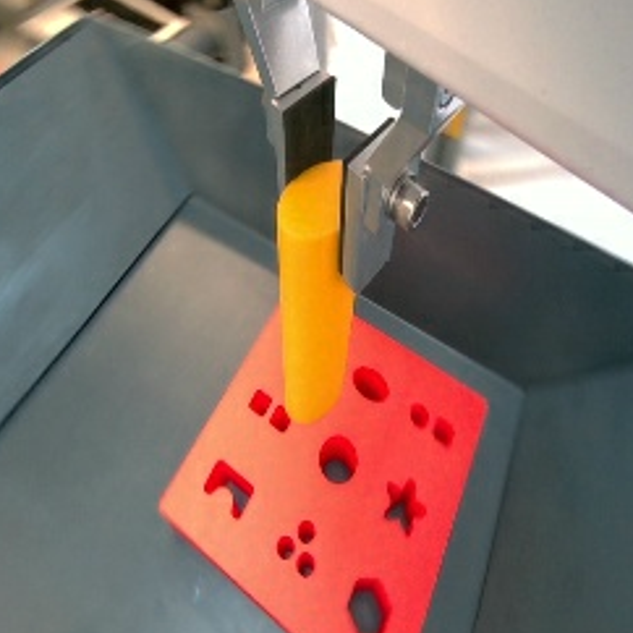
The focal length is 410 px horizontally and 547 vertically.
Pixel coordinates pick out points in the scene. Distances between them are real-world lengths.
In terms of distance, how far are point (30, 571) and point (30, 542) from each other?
0.020 m

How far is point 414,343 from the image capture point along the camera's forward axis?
19.48 inches

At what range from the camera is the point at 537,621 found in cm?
33.2

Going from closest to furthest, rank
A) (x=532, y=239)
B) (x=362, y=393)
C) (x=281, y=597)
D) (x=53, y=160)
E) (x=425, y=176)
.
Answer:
(x=281, y=597)
(x=532, y=239)
(x=425, y=176)
(x=362, y=393)
(x=53, y=160)

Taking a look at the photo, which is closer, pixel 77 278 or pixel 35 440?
pixel 35 440

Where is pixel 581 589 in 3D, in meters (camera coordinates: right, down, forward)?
(0.210, 0.163, 0.322)

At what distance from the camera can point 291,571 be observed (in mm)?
339

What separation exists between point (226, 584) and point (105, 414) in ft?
0.643

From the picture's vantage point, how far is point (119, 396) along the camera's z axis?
458 mm

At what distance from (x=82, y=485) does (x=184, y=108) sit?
0.356m

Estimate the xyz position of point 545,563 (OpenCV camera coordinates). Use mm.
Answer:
(198, 161, 352)

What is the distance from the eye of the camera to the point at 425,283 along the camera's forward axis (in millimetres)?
469

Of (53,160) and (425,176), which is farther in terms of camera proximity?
(53,160)

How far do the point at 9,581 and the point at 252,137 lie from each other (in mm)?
423

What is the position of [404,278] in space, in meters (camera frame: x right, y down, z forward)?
(0.103, -0.033, 0.480)

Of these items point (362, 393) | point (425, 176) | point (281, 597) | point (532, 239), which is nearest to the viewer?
point (281, 597)

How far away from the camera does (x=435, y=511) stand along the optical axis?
1.186ft

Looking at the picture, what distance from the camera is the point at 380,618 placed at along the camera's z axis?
14.00 inches

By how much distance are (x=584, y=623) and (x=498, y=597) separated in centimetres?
6.9

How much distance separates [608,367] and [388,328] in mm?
227

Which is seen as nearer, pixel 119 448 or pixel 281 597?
pixel 281 597

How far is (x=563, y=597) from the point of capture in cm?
32.8

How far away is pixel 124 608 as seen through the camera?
0.370m
